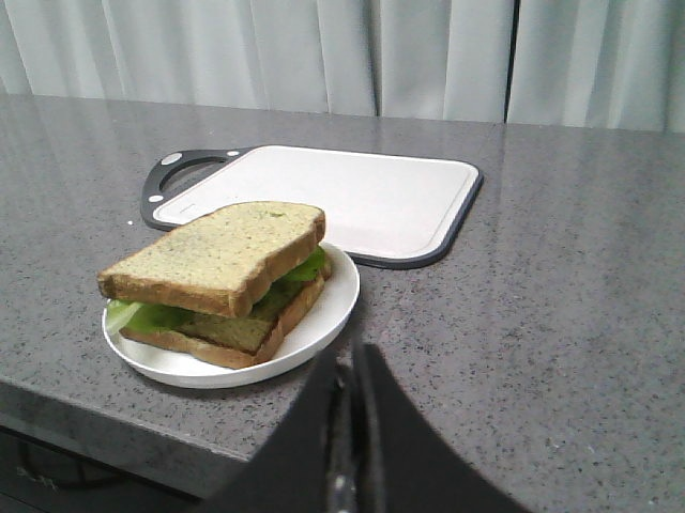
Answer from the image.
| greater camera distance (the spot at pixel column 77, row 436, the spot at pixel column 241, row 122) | The spot at pixel column 241, row 122 |
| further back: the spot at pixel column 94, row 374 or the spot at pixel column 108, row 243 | The spot at pixel column 108, row 243 |
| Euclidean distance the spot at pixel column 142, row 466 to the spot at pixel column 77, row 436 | 2.1 inches |
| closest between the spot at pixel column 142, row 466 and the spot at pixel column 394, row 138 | The spot at pixel column 142, row 466 |
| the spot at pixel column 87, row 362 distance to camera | 14.1 inches |
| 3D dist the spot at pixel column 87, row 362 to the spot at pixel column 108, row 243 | 7.1 inches |
